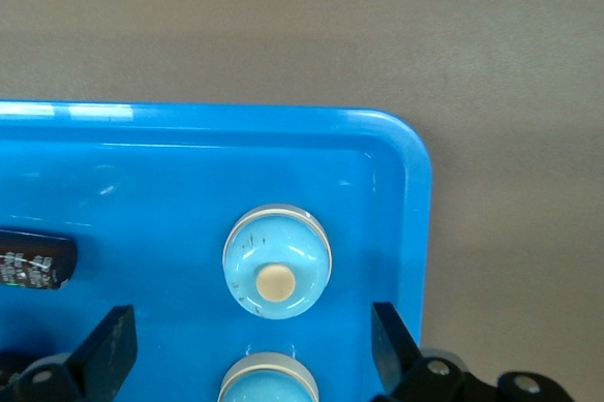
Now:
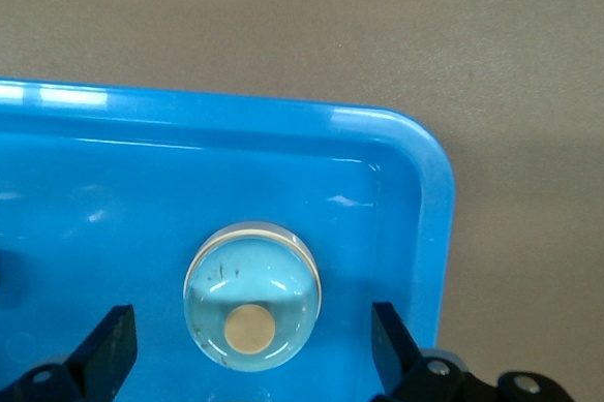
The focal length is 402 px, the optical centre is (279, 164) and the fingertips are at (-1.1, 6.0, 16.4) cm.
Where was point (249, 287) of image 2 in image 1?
[273, 252]
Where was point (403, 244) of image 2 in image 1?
[394, 215]
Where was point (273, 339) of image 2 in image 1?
[294, 290]
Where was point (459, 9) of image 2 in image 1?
[433, 24]
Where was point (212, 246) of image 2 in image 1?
[244, 222]
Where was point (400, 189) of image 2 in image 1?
[390, 172]
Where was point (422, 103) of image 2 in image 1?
[407, 102]
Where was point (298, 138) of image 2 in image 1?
[306, 135]
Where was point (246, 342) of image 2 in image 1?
[273, 292]
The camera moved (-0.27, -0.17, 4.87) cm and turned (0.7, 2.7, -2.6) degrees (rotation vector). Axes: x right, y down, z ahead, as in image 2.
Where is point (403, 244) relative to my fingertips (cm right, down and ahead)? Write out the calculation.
Match in image 1: (394, 215)
Lens distortion: small
Corrected for the turn = (394, 215) rotated by (-0.7, -2.7, 2.6) degrees = (371, 224)
Shift in x = 371 - 403 = -32 px
Pixels from centre = 371 - 279 = 92 px
Depth = (focal length * move right - pixels from centre * move ahead) / shift = (402 * (-0.27) - 92 * 4.87) / (-32) = (-108.54 - 448.04) / (-32) = -556.58 / (-32) = 17.4 cm
Right of the camera = (x - centre x) * depth / focal length = (403 - 279) * 17.4 / 402 = 5.4 cm
Down from the camera = (y - centre y) * depth / focal length = (244 - 164) * 17.4 / 402 = 3.5 cm
From the fingertips = (right, down, depth) - fingertips = (5.4, 3.5, 17.4) - (-1.1, 6.0, 16.4) = (6.5, -2.5, 1.0) cm
Is that point where the fingertips would close? no
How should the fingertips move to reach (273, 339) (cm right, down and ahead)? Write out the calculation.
Match in image 1: (294, 290)
Lens distortion: small
Corrected for the turn = (294, 290) rotated by (-0.7, -2.7, 2.6) degrees = (269, 295)
Shift in y = 295 - 339 = -44 px
Pixels from centre = 295 - 164 = 131 px
Depth = (focal length * move down - pixels from centre * move ahead) / shift = (402 * (-0.17) - 131 * 4.87) / (-44) = (-68.34 - 637.97) / (-44) = -706.31 / (-44) = 16.1 cm
Right of the camera = (x - centre x) * depth / focal length = (273 - 279) * 16.1 / 402 = -0.2 cm
Down from the camera = (y - centre y) * depth / focal length = (339 - 164) * 16.1 / 402 = 7.0 cm
From the fingertips = (right, down, depth) - fingertips = (-0.2, 7.0, 16.1) - (-1.1, 6.0, 16.4) = (0.9, 1.0, -0.3) cm
Is that point where the fingertips would close? yes
